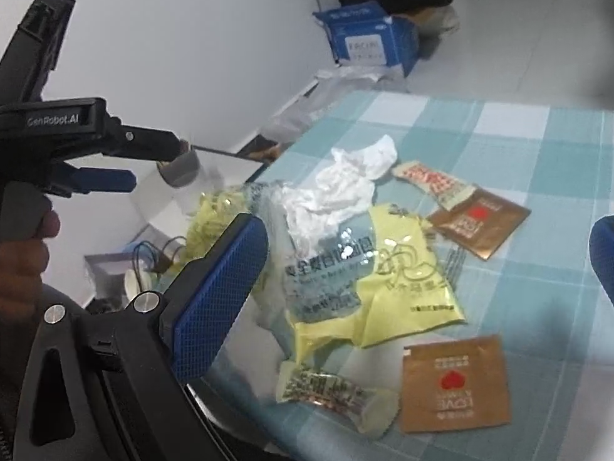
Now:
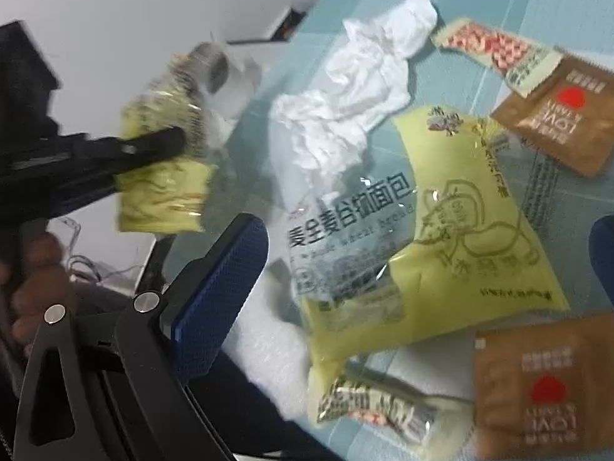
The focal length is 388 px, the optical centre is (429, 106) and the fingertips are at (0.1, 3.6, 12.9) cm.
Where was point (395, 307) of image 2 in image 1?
[353, 316]
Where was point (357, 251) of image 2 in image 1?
[332, 282]
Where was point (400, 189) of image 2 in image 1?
[365, 246]
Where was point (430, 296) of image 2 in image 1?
[378, 310]
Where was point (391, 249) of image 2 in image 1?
[356, 279]
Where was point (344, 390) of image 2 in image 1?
[307, 373]
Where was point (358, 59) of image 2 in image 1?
[340, 174]
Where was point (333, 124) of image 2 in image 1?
[315, 215]
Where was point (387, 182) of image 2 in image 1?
[358, 242]
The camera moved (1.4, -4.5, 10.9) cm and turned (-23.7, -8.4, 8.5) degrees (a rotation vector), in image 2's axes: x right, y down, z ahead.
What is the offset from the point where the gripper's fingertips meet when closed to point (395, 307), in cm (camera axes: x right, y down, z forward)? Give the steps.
Match in image 1: (353, 316)
Lens distortion: too large to triangulate
Estimated depth ~ 13.5 cm
Right of the camera ~ -1.3 cm
Down from the camera ~ 7.7 cm
Offset = (right, down, depth) - fingertips = (-1.3, 7.7, 13.5) - (0.1, 3.6, 12.9) = (-1.4, 4.1, 0.6) cm
Between the fingers? no
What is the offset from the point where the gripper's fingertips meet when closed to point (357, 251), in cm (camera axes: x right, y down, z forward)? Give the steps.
Match in image 1: (332, 282)
Lens distortion: too large to triangulate
Estimated depth ~ 15.7 cm
Right of the camera ~ -3.1 cm
Down from the camera ~ 6.2 cm
Offset = (right, down, depth) - fingertips = (-3.1, 6.2, 15.7) - (0.1, 3.6, 12.9) = (-3.2, 2.6, 2.8) cm
Between the fingers? no
